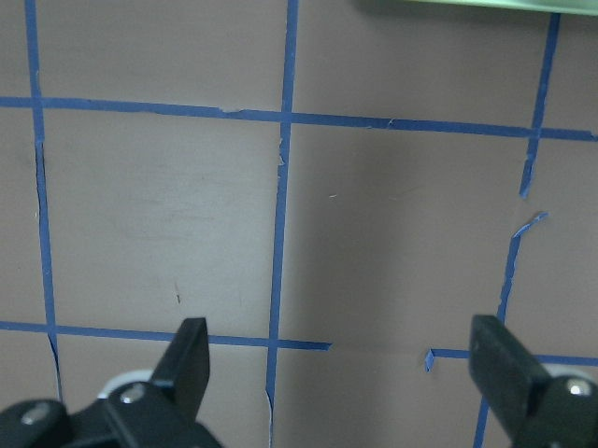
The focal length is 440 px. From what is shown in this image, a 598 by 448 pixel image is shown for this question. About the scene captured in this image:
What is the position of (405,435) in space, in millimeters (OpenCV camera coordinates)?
(112, 242, 496)

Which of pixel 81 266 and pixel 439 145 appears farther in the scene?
pixel 81 266

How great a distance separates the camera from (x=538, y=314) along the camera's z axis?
1.512ft

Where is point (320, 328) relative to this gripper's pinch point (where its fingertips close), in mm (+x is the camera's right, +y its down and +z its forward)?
(3, 74, 308)

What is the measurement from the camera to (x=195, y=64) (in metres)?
0.41

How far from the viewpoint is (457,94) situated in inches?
16.22

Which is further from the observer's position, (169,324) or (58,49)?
(169,324)

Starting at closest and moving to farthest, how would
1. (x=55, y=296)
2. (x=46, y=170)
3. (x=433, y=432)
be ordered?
(x=46, y=170)
(x=55, y=296)
(x=433, y=432)

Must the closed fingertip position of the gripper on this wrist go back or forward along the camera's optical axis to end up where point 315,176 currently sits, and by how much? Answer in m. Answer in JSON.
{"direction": "forward", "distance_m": 0.272}

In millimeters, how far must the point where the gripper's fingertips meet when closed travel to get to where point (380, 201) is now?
290

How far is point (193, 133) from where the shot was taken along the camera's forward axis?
1.385 feet

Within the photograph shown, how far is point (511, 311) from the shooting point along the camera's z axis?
0.46 m

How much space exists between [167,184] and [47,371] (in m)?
0.26

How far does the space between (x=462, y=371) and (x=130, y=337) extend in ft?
1.19

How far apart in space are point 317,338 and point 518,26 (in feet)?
1.19

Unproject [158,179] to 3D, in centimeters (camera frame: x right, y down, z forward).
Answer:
(-14.6, -4.2, 43.2)

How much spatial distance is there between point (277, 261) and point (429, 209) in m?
0.16

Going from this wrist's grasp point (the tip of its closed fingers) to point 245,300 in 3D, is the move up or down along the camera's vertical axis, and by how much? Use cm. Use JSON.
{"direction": "down", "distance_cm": 4.3}

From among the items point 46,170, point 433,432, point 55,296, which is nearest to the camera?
point 46,170

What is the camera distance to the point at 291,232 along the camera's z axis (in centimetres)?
44.4

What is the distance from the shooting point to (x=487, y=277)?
0.45 m

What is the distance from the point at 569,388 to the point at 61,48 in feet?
1.53

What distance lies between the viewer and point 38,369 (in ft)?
1.58

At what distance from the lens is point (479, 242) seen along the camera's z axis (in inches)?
17.48

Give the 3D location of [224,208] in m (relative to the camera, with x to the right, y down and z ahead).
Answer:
(-0.082, -0.014, 0.438)

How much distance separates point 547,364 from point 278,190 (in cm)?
34.6

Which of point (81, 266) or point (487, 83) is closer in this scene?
point (487, 83)
